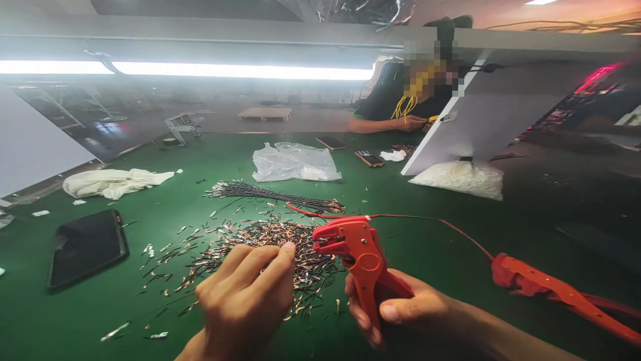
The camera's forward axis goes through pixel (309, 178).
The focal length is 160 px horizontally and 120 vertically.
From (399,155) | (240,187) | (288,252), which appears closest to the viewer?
(288,252)

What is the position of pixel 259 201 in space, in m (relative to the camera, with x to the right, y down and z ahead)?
(-0.120, 0.072, 0.377)

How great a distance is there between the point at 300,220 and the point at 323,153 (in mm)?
351

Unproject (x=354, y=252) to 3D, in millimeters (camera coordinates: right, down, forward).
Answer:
(49, 106, 172)

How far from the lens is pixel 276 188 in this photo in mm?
425

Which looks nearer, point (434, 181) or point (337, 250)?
point (337, 250)

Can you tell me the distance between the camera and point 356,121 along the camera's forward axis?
82.5cm

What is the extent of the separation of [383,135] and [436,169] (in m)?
0.439

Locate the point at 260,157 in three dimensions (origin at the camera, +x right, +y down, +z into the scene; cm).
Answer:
(-15.0, -8.7, 48.9)

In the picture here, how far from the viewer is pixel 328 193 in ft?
1.352

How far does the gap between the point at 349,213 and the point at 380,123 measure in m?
0.643

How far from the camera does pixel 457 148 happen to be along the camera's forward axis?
1.325 feet

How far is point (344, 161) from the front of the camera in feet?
1.870

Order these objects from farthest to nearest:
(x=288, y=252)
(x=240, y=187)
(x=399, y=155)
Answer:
(x=399, y=155), (x=240, y=187), (x=288, y=252)

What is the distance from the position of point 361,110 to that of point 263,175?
2.352 feet

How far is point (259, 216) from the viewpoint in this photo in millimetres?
338

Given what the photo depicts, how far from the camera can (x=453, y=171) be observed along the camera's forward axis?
1.299ft

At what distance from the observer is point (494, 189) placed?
38.3 centimetres

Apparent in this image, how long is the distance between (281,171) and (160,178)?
33.7cm

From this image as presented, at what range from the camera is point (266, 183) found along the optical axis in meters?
0.450

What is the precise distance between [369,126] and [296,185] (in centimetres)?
59.5

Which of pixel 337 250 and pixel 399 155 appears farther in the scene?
pixel 399 155
